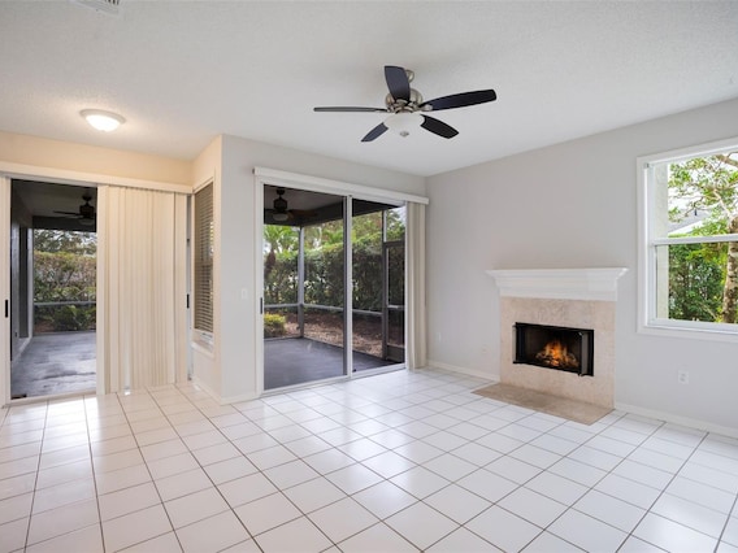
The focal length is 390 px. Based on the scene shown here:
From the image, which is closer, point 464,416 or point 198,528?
point 198,528

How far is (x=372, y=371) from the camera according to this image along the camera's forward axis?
5.20m

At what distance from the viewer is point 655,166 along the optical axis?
3.70 m

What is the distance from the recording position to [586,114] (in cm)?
351

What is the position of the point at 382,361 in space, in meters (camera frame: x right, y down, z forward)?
(0.20, 1.26, 5.75)

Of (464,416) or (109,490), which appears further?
(464,416)

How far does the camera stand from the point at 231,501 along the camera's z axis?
2.26 metres

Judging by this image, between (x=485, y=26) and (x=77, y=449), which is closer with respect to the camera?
(x=485, y=26)

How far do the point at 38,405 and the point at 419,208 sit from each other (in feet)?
16.2

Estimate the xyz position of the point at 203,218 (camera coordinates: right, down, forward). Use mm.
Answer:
(-1980, -690, 4635)

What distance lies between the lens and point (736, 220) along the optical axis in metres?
3.28

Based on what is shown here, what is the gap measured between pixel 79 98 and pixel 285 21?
2062 millimetres

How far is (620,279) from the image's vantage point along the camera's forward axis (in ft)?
12.5

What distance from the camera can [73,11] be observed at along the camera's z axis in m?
2.11

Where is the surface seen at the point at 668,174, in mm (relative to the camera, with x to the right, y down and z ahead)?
(2796, -952, 3657)

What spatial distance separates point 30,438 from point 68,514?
4.79ft

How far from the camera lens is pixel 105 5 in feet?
6.44

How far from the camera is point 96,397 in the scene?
414 cm

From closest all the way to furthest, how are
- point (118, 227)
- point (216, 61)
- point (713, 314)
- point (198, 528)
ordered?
point (198, 528)
point (216, 61)
point (713, 314)
point (118, 227)

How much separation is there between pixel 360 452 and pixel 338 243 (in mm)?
2814

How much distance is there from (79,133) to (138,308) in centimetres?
191

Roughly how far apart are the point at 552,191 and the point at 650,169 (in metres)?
0.89

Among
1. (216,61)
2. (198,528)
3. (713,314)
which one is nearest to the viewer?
(198,528)
